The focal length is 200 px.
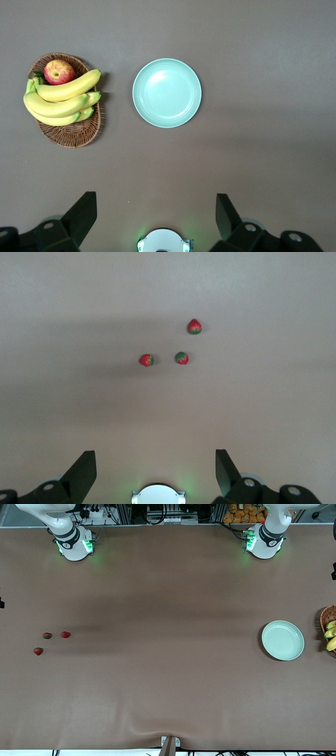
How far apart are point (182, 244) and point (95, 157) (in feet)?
1.42

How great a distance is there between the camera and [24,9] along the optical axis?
0.56 m

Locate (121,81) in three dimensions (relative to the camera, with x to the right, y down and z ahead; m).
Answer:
(-0.143, -0.140, 0.605)

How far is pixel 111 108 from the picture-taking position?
626mm

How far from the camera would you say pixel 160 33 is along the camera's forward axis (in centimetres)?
57.0

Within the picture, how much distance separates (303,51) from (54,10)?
0.71m

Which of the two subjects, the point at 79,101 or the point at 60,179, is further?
the point at 60,179

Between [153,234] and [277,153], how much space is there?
0.50 meters

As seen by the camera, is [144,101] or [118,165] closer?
[144,101]

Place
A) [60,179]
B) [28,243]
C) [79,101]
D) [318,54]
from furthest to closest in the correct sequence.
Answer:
[60,179], [318,54], [79,101], [28,243]

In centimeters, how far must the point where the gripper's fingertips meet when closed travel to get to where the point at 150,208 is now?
58.6

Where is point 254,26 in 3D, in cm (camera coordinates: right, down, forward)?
(23.4, -27.9, 55.7)

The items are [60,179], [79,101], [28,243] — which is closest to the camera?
[28,243]

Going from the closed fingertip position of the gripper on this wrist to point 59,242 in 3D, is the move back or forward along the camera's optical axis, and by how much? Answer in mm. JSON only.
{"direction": "back", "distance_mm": 79}

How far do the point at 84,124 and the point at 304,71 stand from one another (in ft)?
2.20

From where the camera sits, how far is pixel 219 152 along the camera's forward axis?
64.8 cm

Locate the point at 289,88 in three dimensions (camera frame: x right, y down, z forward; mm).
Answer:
(351, -117, 594)

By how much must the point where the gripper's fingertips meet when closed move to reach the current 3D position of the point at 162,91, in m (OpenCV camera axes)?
(-0.011, -0.173, 0.441)

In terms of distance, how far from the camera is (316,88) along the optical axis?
59.1cm

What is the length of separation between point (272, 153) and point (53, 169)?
724 mm

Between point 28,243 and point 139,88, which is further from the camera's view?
point 139,88

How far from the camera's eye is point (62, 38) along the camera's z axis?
580 mm

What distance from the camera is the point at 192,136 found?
639 mm

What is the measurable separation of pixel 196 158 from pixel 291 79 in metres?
0.37

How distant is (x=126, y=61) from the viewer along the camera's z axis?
1.939 ft

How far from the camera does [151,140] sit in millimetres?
647

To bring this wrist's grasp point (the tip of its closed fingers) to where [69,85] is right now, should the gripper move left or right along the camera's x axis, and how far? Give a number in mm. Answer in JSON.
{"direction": "left", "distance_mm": 251}
